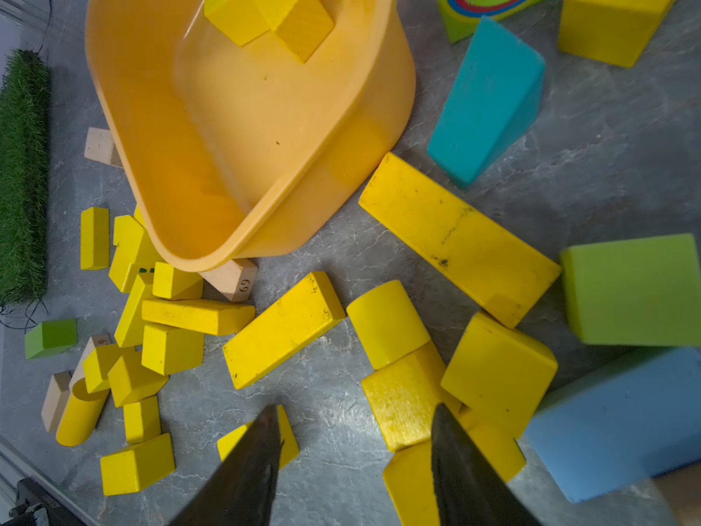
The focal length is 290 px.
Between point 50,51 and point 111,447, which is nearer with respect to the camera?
point 111,447

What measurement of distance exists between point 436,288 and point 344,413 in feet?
0.282

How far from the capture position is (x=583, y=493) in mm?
106

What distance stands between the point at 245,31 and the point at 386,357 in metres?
0.223

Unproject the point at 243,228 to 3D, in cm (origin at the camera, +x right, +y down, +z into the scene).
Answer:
(-4.4, -1.3, 12.1)

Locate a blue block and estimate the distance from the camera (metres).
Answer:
[640, 428], 0.099 metres

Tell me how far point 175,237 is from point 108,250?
23.9cm

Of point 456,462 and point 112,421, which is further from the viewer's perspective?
point 112,421

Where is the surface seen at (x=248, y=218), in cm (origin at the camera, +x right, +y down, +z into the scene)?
(-4.2, -1.7, 12.0)

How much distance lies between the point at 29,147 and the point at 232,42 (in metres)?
0.402

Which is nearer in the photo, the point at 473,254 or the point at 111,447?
the point at 473,254

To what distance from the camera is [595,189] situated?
4.66 inches

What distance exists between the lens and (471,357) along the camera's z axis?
11.1 centimetres

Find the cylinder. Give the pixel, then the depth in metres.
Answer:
[387, 321], 0.132 metres

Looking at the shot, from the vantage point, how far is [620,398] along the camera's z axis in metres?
0.102

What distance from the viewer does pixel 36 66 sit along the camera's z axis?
1.385 ft

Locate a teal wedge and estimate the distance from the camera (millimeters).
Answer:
(484, 99), 114 millimeters

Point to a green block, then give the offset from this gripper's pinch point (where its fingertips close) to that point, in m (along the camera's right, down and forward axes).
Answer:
[634,290], offset (0.085, -0.041, -0.007)

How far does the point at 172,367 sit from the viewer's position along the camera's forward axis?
8.46 inches

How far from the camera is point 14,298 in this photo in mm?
407

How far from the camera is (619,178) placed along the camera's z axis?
0.115 m
